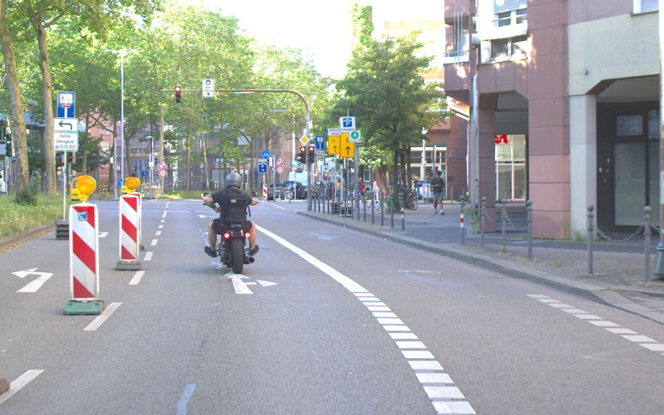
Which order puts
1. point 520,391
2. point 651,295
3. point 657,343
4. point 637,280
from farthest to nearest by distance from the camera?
point 637,280, point 651,295, point 657,343, point 520,391

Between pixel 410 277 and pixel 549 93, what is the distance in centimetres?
1023

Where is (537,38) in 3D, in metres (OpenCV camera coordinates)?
(4.62, -3.79, 32.28)

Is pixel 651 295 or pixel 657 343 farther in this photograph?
pixel 651 295

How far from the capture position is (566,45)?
103 ft

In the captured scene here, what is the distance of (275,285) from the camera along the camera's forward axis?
20.7 metres

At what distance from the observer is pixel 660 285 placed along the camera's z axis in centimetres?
1930

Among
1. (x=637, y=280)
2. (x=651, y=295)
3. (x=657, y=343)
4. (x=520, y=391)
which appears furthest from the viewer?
(x=637, y=280)

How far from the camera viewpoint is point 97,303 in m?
15.8

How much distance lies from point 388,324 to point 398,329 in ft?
1.34

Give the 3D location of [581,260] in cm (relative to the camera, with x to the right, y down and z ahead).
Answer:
(438, 94, 2521)

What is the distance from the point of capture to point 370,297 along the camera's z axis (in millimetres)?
18703

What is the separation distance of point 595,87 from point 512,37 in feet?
9.86

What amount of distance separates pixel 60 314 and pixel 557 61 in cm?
1814

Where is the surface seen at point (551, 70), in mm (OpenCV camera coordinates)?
(4867, -3026, 31812)

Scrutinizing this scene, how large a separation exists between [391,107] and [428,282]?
3723 centimetres

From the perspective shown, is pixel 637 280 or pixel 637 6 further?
pixel 637 6

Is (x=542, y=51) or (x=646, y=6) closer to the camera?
(x=646, y=6)

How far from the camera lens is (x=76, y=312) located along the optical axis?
51.5ft

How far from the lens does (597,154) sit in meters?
30.6

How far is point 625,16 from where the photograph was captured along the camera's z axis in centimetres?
2975

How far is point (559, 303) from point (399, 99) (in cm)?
3953

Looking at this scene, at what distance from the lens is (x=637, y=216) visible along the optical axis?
110ft
